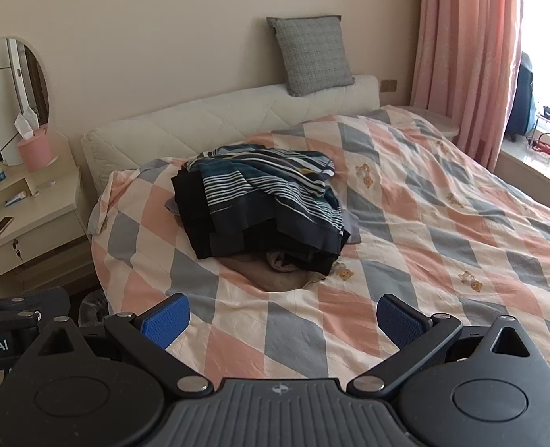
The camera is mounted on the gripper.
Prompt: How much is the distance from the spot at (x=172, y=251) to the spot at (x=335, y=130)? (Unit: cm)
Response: Close to 69.0 cm.

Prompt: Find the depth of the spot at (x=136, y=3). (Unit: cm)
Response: It's roughly 88.1 cm from the lens.

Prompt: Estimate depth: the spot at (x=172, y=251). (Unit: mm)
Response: It's about 706 mm away.

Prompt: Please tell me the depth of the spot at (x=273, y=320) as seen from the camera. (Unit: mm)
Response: 615 mm.

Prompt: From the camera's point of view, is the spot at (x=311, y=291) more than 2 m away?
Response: No

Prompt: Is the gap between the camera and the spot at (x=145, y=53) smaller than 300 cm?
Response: Yes

